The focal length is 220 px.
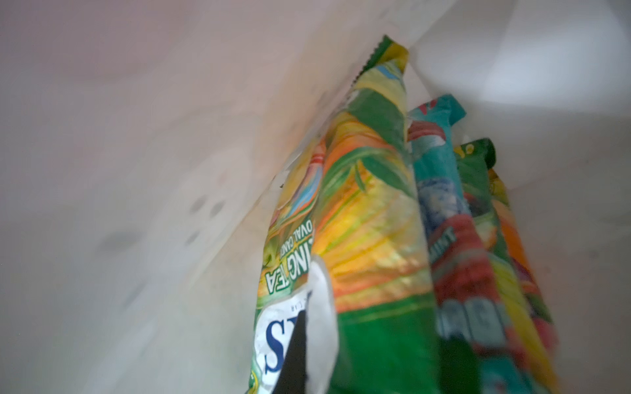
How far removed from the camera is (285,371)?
63 millimetres

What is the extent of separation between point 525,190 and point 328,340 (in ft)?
0.536

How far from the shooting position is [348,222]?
69 millimetres

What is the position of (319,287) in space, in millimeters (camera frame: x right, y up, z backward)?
(3, -26, -67)

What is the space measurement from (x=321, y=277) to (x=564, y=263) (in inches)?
5.94

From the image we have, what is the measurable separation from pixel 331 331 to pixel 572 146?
0.577 ft

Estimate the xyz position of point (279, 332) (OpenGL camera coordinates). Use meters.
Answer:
(-0.014, -0.059, -0.101)

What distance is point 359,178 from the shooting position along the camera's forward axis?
0.073m

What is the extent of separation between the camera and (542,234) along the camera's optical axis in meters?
0.133

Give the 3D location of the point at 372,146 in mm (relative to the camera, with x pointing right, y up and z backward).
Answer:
(22, 16, -78)

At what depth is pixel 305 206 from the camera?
11.8 cm

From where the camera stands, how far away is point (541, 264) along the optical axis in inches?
5.15

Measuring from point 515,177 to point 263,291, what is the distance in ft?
0.576

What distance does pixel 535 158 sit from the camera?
0.466 feet

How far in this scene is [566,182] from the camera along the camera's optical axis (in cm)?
13.0

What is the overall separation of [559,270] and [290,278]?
152mm

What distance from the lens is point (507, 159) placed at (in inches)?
6.00
